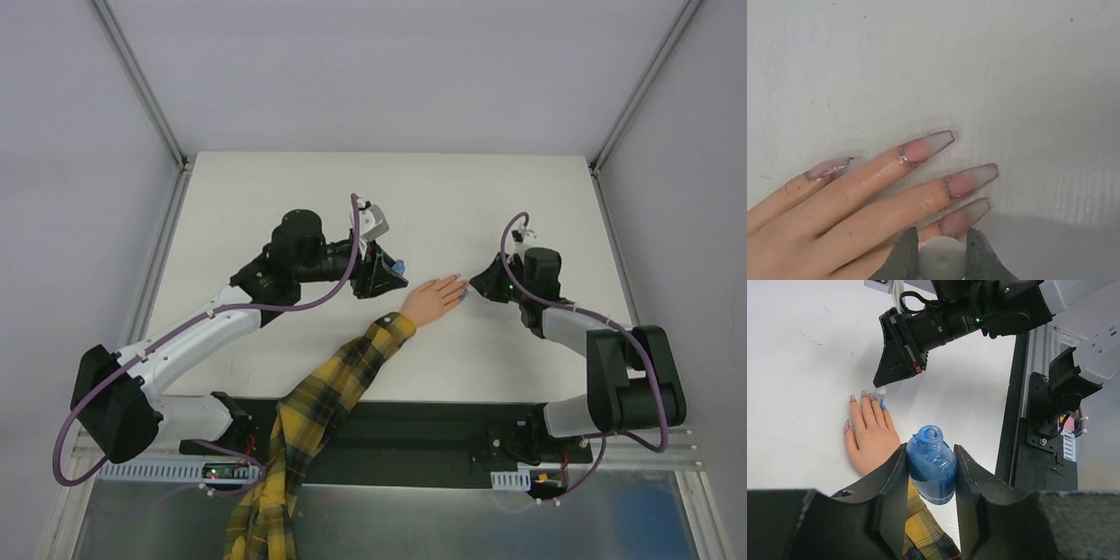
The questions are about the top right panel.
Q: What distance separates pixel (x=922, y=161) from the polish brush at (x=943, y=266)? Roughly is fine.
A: 8 cm
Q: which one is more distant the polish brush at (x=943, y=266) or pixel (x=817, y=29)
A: pixel (x=817, y=29)
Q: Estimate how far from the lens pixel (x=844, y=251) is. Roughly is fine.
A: 19 cm
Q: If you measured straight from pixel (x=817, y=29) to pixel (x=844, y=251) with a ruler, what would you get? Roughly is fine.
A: 13 cm
